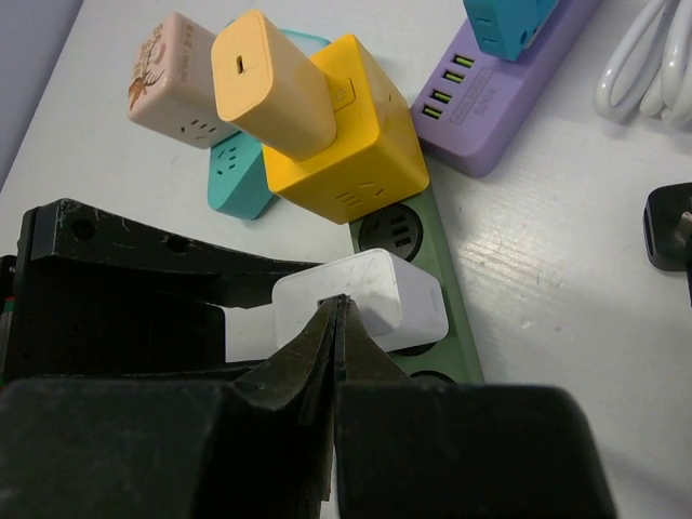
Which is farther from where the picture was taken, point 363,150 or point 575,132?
point 575,132

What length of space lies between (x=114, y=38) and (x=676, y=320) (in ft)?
1.846

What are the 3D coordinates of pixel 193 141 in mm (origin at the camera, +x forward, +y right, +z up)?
(292, -111, 80)

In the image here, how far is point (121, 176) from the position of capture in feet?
1.336

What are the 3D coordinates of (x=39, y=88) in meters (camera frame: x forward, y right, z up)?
(0.525, -0.394, 0.212)

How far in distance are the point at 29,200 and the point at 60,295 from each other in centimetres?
44.8

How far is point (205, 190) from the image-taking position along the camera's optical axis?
347mm

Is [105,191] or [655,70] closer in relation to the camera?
[655,70]

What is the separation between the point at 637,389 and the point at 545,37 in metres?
0.171

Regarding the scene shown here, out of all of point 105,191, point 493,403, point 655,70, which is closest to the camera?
point 493,403

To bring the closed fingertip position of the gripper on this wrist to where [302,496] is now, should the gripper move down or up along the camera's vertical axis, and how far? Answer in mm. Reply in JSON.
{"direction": "down", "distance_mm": 21}

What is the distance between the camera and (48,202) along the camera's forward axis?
46.6 centimetres

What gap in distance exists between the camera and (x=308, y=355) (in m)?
0.094

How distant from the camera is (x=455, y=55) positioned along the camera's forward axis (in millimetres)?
229

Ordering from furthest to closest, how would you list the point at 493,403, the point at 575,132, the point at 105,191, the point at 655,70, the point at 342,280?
the point at 105,191 → the point at 575,132 → the point at 655,70 → the point at 342,280 → the point at 493,403

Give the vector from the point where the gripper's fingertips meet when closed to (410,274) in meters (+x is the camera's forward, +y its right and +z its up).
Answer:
(0.012, 0.026, 0.012)

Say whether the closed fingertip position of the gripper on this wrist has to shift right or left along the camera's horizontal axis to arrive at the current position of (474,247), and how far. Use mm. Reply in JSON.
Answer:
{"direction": "right", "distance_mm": 71}

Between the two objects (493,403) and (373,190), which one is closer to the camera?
(493,403)

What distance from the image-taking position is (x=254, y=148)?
0.274 meters

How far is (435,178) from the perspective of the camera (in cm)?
25.3

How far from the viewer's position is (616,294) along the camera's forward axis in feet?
0.653

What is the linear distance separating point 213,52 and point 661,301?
219 millimetres

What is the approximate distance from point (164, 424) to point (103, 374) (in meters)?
0.142

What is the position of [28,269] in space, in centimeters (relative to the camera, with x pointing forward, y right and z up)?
(13.6, -10.5, -0.4)

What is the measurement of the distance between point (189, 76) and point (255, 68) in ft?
0.400

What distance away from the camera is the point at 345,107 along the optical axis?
0.180 meters

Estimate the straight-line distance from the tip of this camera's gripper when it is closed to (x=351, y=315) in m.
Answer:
0.024
